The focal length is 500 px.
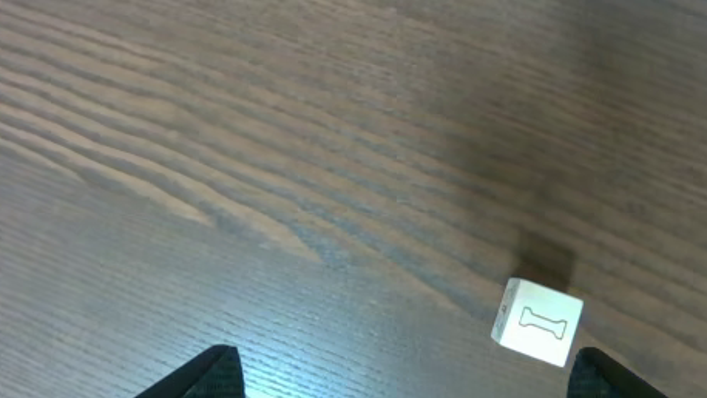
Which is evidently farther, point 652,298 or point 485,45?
point 485,45

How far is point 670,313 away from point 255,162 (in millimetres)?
224

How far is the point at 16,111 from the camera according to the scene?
288mm

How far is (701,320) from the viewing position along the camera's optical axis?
0.761 feet

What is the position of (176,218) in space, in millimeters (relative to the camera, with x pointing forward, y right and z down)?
(269, -91, 10)

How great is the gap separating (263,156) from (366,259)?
77 mm

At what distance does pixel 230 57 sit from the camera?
279 mm

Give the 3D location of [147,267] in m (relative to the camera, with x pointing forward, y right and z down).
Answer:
(0.267, -0.105, 0.035)

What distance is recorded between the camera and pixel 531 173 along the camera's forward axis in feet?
0.83

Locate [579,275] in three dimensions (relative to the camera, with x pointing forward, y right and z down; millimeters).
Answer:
(242, 114, 38)

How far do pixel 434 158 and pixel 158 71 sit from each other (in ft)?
0.52

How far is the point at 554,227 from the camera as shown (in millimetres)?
246

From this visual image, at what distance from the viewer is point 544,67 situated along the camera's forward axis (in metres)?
0.26

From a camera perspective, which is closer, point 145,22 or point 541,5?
point 541,5

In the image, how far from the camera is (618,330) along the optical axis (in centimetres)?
23.6

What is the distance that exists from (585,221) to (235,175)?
182 mm

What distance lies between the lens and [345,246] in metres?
0.26

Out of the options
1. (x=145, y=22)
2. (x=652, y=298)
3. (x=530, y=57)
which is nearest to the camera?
(x=652, y=298)

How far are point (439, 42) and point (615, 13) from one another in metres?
0.10

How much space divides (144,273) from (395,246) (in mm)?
129

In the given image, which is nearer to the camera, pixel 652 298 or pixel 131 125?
pixel 652 298

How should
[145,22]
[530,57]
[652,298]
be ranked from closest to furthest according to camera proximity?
[652,298], [530,57], [145,22]

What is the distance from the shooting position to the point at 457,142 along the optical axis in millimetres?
258
